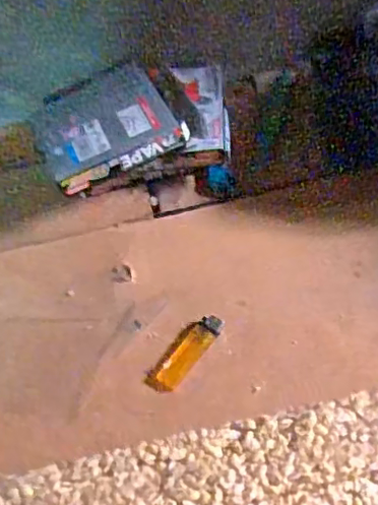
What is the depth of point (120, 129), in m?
0.621
